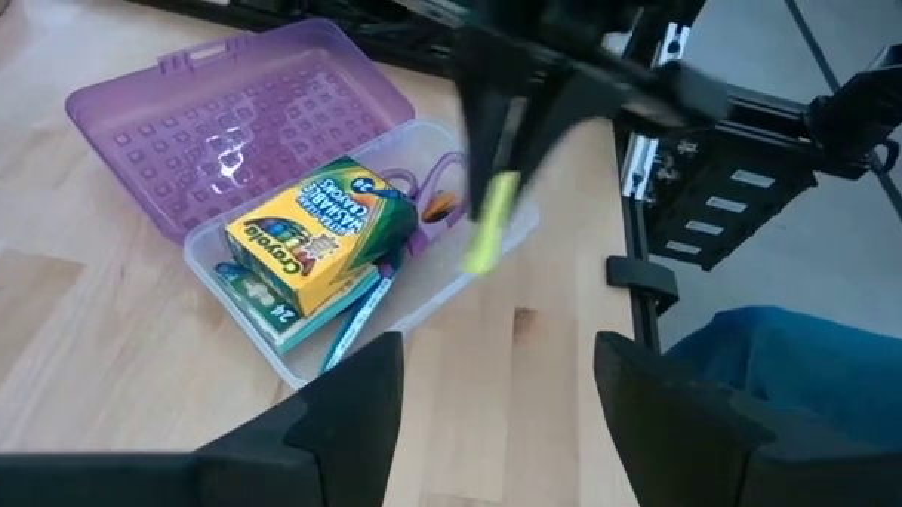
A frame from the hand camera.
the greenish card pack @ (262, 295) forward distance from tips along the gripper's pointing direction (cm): 16.4
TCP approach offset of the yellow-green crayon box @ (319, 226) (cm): 19.4
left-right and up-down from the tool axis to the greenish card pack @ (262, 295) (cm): left by 12.6 / down by 5.5
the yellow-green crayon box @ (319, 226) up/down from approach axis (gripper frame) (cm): down by 2.0
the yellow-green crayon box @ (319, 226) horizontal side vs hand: left
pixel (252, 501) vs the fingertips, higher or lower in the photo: lower
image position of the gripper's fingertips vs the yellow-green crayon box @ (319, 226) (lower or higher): lower
